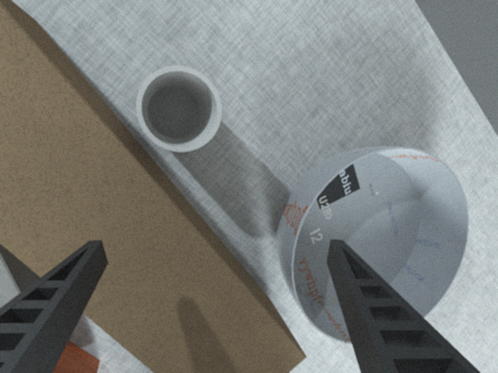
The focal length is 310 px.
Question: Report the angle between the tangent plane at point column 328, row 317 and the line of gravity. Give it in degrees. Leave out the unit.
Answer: 10

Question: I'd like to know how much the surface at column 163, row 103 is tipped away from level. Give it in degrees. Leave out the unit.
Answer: 0

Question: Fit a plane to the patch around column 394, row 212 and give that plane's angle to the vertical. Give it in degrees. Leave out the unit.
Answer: 90

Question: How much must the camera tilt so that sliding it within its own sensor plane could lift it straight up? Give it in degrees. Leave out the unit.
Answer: 70

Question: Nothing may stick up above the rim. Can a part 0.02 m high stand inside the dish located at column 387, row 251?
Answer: yes

